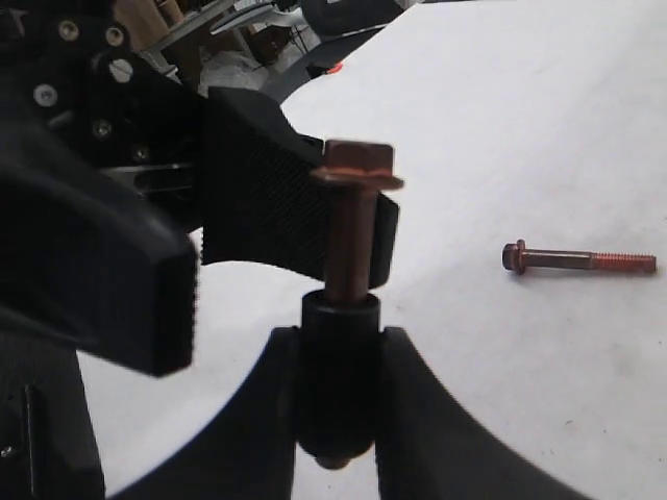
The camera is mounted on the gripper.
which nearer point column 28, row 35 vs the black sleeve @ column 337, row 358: the black sleeve @ column 337, row 358
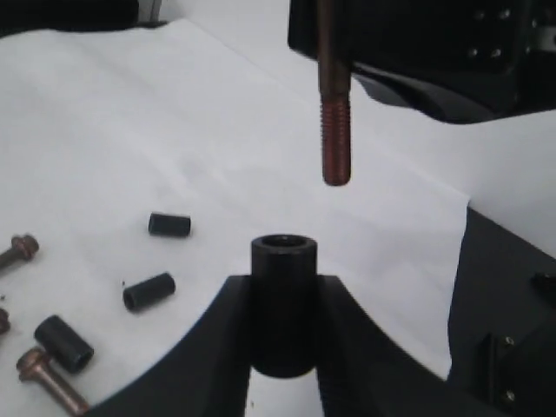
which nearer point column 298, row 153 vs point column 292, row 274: point column 292, row 274
